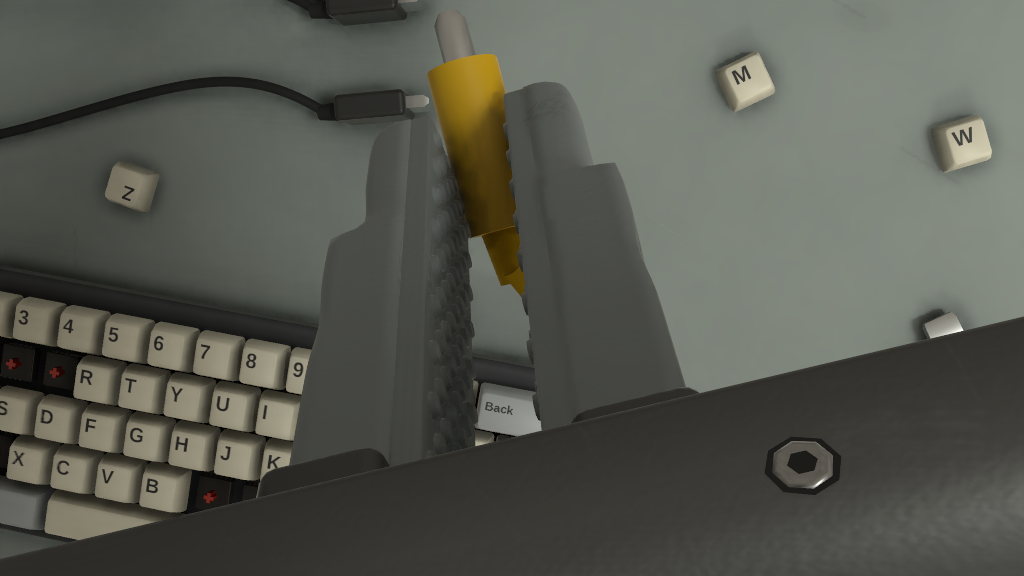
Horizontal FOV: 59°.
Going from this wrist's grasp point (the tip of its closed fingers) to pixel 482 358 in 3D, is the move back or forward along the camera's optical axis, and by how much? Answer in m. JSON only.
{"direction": "forward", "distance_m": 0.211}

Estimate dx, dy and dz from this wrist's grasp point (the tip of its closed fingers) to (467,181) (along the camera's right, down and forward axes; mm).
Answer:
(-3, 5, -3)

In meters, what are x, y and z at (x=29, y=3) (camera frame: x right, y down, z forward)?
(-0.205, -0.121, 0.386)

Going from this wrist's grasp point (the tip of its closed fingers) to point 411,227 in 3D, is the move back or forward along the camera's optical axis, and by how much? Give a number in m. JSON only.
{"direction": "back", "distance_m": 0.031}

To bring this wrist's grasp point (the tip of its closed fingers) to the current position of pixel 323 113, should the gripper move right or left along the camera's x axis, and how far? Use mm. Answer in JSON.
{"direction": "left", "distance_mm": 70}

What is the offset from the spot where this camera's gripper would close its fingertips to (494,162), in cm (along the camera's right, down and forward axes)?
(0.2, 0.2, -0.5)

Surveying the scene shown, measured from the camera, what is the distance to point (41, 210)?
1.285 ft

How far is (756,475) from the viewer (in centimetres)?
6.0

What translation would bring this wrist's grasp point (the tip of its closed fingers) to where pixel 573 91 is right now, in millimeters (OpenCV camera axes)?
(29, -56, 213)

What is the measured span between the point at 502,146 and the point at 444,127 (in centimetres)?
1.0

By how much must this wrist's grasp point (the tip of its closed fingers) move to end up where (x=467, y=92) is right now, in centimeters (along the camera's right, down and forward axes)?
(-0.3, -0.9, -0.5)

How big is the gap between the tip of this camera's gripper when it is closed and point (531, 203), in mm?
37

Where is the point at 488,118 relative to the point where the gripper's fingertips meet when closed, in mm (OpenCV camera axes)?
(1, -5, -5)

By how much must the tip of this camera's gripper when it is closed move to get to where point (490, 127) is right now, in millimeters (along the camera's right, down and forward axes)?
(1, -4, -5)

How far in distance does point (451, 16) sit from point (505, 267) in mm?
42

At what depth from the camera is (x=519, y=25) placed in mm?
365

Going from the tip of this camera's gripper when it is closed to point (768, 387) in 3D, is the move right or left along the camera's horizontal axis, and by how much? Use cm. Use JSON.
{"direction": "right", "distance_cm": 2.3}

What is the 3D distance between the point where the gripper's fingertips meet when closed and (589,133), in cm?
22.0

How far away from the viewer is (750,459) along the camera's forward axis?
0.199 feet
